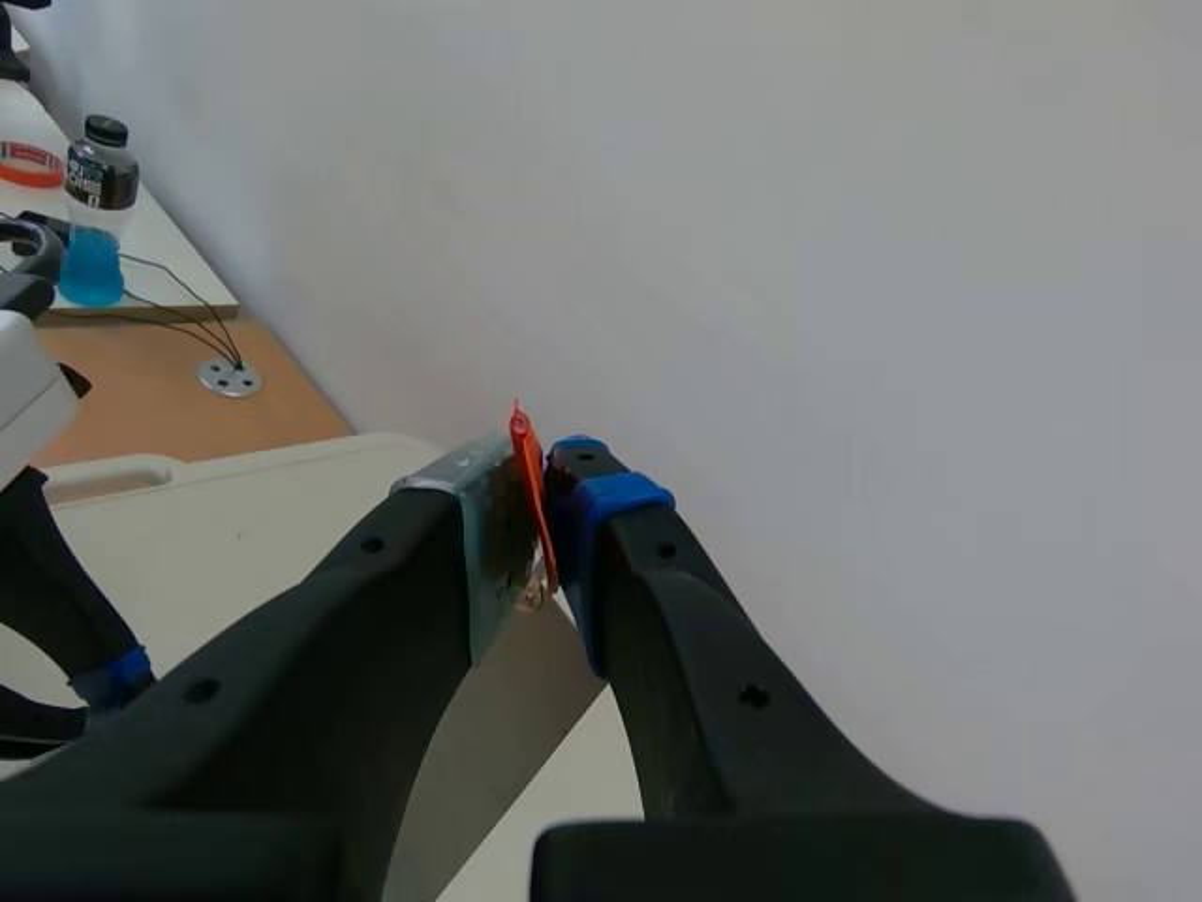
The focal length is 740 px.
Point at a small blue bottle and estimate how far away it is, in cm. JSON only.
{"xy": [102, 170], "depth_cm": 79.9}
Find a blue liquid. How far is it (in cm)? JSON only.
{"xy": [94, 282], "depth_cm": 89.0}
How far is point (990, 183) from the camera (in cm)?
48.3
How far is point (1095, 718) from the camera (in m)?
0.502
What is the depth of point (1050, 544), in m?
0.501
